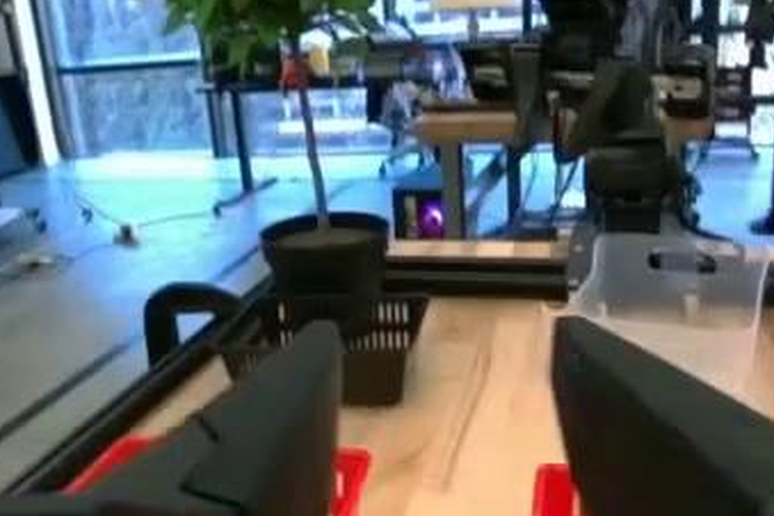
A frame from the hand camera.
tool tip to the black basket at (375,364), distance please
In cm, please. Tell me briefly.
About 44.0 centimeters from the black basket at (375,364).

